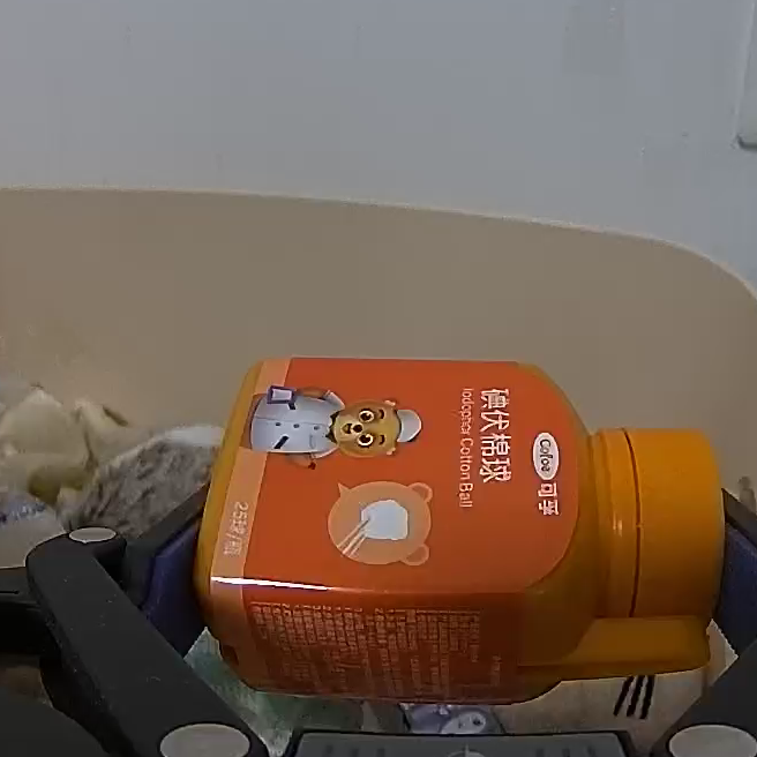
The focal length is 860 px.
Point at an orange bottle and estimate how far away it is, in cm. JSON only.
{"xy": [425, 525], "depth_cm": 10.8}
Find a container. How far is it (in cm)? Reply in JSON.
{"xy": [354, 270], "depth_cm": 27.1}
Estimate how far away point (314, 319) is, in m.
0.282
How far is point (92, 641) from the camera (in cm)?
7.1
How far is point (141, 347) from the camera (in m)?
0.299
